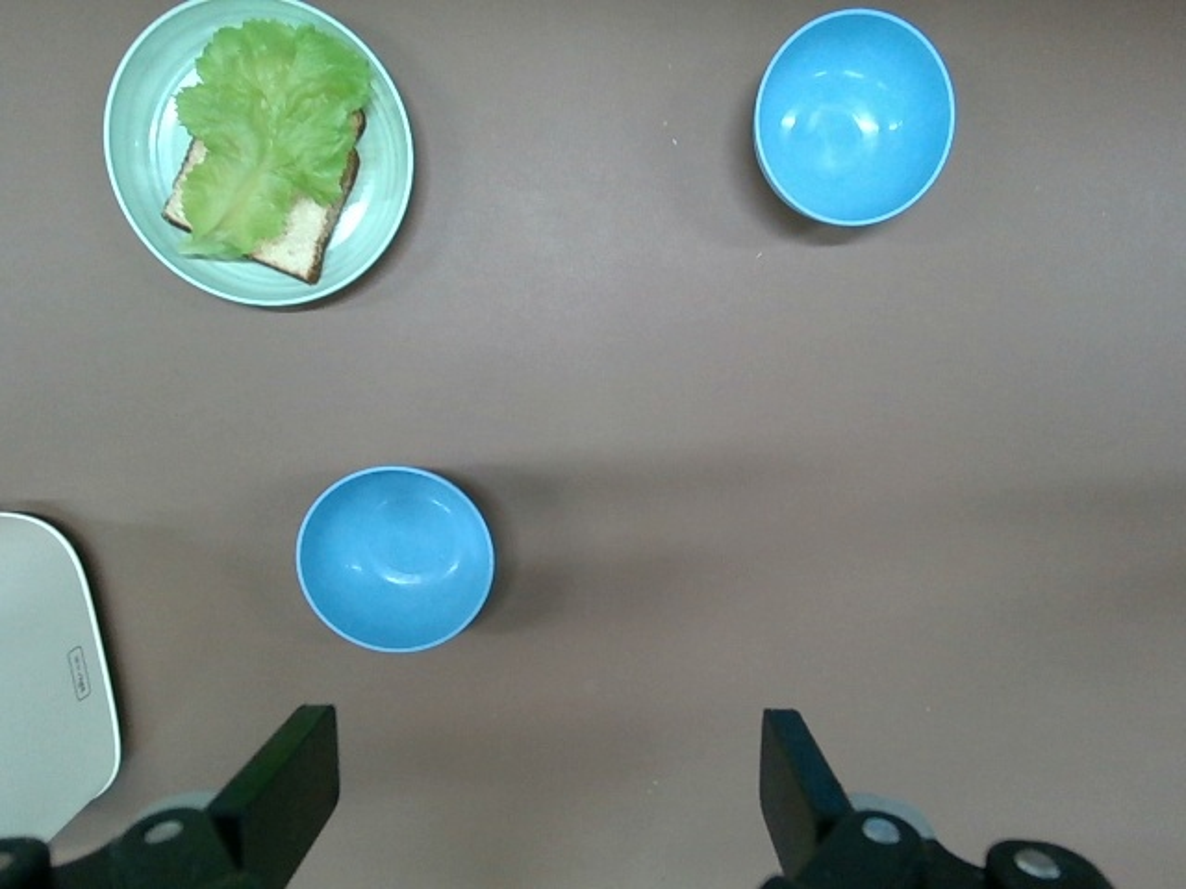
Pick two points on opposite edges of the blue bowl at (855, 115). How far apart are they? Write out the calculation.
Actual size ≈ 13.1 cm
Edge pixels: (755, 117), (955, 117)
Size in pixels = 955 - 755 = 200 px
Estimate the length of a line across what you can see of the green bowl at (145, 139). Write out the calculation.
Actual size ≈ 19.8 cm
Edge pixels: (106, 153), (412, 153)
Size in pixels = 412 - 106 = 306 px
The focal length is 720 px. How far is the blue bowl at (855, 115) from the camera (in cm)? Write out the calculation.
Depth = focal length * actual size / size in pixels = 720 * 13.1 / 200 = 47.2 cm
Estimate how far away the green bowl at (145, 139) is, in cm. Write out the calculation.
Depth = focal length * actual size / size in pixels = 720 * 19.8 / 306 = 46.6 cm
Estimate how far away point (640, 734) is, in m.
0.586
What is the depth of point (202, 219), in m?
0.467
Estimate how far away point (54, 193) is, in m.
0.492
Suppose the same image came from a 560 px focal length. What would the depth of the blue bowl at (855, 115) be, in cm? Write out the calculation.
Depth = focal length * actual size / size in pixels = 560 * 13.1 / 200 = 36.7 cm
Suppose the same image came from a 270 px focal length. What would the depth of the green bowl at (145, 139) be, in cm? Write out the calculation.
Depth = focal length * actual size / size in pixels = 270 * 19.8 / 306 = 17.5 cm
